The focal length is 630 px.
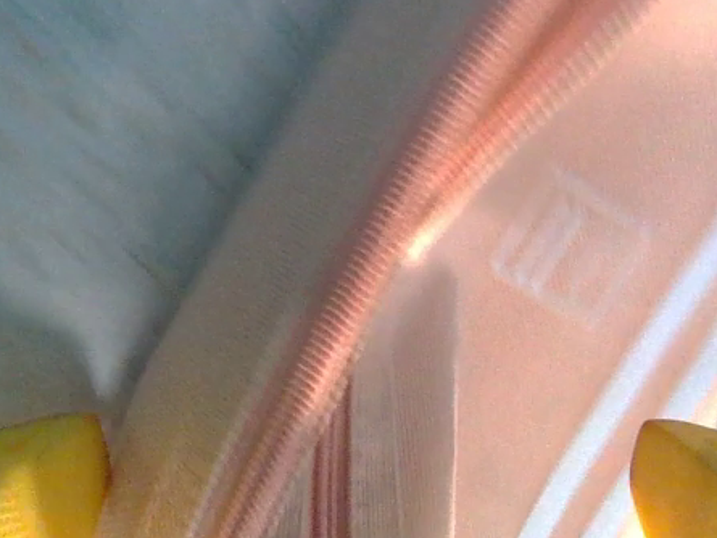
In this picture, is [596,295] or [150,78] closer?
[150,78]

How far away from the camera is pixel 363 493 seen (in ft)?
0.33

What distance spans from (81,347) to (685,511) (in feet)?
0.29

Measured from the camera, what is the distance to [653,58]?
0.10m

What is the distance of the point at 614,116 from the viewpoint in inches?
4.02

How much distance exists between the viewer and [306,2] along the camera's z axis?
0.303 feet

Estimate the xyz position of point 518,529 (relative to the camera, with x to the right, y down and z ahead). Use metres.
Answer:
(0.032, 0.052, 0.130)

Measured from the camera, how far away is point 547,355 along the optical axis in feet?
0.38

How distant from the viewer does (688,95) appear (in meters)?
0.11

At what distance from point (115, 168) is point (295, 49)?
0.03 metres

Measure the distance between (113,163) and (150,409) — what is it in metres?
0.04

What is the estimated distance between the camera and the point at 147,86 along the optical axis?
0.284ft

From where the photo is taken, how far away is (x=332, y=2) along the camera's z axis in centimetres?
9.4

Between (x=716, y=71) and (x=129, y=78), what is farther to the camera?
(x=716, y=71)

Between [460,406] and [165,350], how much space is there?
5.0cm

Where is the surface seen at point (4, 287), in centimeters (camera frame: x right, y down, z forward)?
(-5.0, 0.3, 8.8)

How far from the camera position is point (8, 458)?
7.7 cm

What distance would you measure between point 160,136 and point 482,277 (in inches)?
2.17

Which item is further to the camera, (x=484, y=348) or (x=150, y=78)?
(x=484, y=348)

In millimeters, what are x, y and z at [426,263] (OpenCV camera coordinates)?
(10, -1, 97)

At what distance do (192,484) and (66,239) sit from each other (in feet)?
0.13
